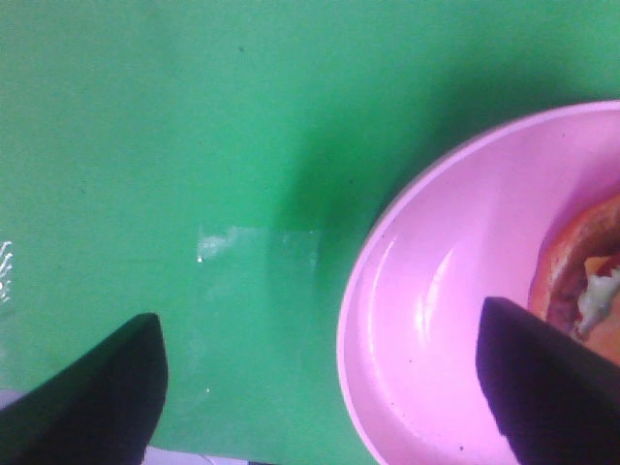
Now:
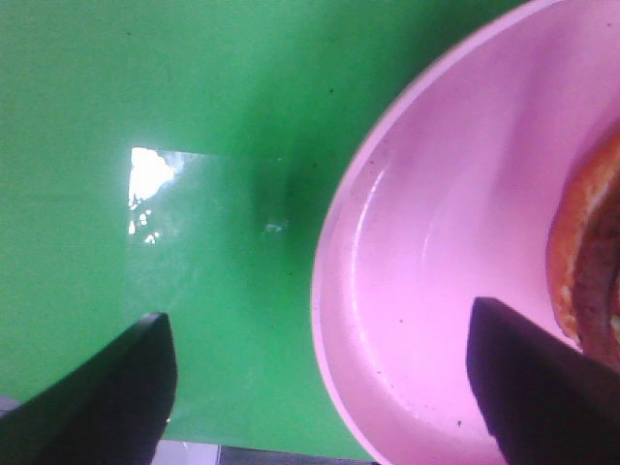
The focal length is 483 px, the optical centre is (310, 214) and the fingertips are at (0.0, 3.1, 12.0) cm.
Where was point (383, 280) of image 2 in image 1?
[394, 327]
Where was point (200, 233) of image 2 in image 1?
[248, 290]
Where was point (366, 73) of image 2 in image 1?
[377, 169]
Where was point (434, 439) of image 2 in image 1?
[440, 461]
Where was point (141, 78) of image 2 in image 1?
[209, 174]
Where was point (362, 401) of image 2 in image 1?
[378, 427]
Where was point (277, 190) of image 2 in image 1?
[309, 256]
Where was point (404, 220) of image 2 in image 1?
[410, 280]
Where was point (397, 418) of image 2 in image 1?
[408, 442]
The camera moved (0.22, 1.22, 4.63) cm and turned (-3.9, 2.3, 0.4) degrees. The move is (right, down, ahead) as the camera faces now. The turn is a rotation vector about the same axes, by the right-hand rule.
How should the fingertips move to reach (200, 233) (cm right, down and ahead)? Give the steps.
Match in image 1: (248, 290)
Lens distortion: small
Corrected for the turn = (248, 290) rotated by (3.9, -2.3, -0.4) degrees = (229, 257)
Shift in x = 229 − 200 = 29 px
Pixels from centre = 229 − 310 = -81 px
Depth = (focal length × move right − pixels from centre × move ahead) ÷ shift = (483 × 0.22 − (-81) × 4.63) ÷ 29 = (106.26 − (-375.03)) ÷ 29 = 481.29 ÷ 29 = 16.6 cm
Right of the camera = (x − centre x) × depth ÷ focal length = (200 − 310) × 16.6 ÷ 483 = -3.8 cm
Down from the camera = (y − centre y) × depth ÷ focal length = (233 − 214) × 16.6 ÷ 483 = 0.7 cm
From the fingertips = (right, down, depth) − fingertips = (-3.8, 0.7, 16.6) − (0.0, 3.1, 12.0) = (-3.8, -2.4, 4.6) cm
Between the fingers? no
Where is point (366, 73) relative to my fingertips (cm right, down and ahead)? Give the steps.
Match in image 1: (377, 169)
Lens distortion: small
Corrected for the turn = (377, 169) rotated by (3.9, -2.3, -0.4) degrees = (357, 135)
Shift in y = 135 − 73 = 62 px
Pixels from centre = 135 − 214 = -79 px
Depth = (focal length × move down − pixels from centre × move ahead) ÷ shift = (483 × 1.22 − (-79) × 4.63) ÷ 62 = (589.26 − (-365.77)) ÷ 62 = 955.03 ÷ 62 = 15.4 cm
Right of the camera = (x − centre x) × depth ÷ focal length = (366 − 310) × 15.4 ÷ 483 = 1.8 cm
Down from the camera = (y − centre y) × depth ÷ focal length = (73 − 214) × 15.4 ÷ 483 = -4.5 cm
From the fingertips = (right, down, depth) − fingertips = (1.8, -4.5, 15.4) − (0.0, 3.1, 12.0) = (1.8, -7.6, 3.4) cm
Between the fingers? no
